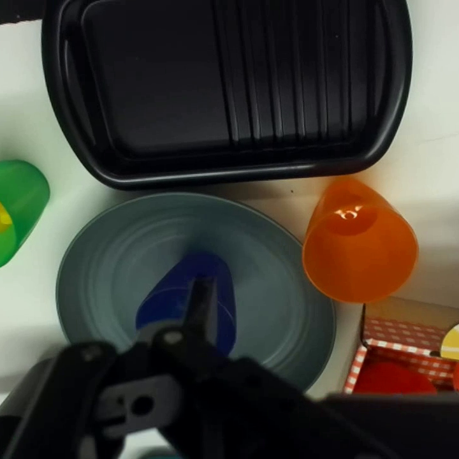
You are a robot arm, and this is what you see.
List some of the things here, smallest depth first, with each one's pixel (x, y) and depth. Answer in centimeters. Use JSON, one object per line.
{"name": "black tray", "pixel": [144, 93], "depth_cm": 36.5}
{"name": "orange plastic cup", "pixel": [357, 248], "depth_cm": 38.3}
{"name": "red toy", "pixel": [375, 377], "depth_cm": 40.9}
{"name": "gray plate", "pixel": [284, 323], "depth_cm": 44.7}

